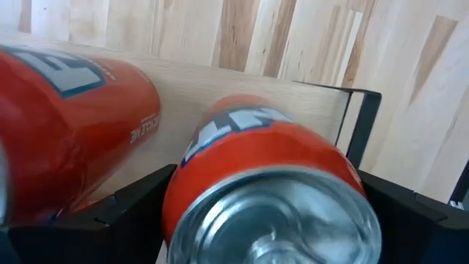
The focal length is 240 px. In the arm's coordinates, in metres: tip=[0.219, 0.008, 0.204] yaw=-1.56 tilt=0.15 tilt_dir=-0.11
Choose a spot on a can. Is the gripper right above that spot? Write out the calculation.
Can: pixel (266, 204)
Where the gripper would land: (258, 175)
Gap right in the image ≈ -0.003 m
Gap up in the image ≈ 0.008 m (measured in the arm's xy plane; from this camera angle, the point appears below the landing spot)
Image right, in the arm's axes = (cos(yaw), sin(yaw)) = (cos(-1.56), sin(-1.56)) = (0.011, -1.000)
Image up, in the arm's axes = (-sin(yaw), cos(yaw)) = (1.000, 0.011)
Move = gap right * image right + gap up * image up = -0.003 * (0.011, -1.000) + 0.008 * (1.000, 0.011) = (0.008, 0.003) m
New position = tip + move = (0.219, 0.008) + (0.008, 0.003) = (0.227, 0.011) m
Distance to move = sqrt(0.008^2 + 0.003^2) = 0.009 m
Lined up (within 0.02 m)? 0.009 < 0.02, so yes
